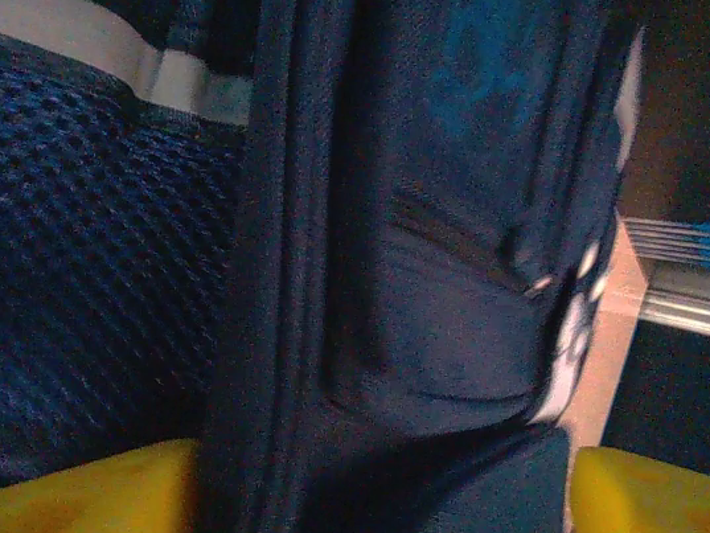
Operator: what depth is the point at (674, 511) at
Robot: 64 mm.
Operator: Which has more distance from the camera: the point at (132, 487) or the point at (706, 450)?
Robot: The point at (706, 450).
Operator: I'd like to know the distance between the point at (667, 130) and the point at (229, 462).
Robot: 449 mm.
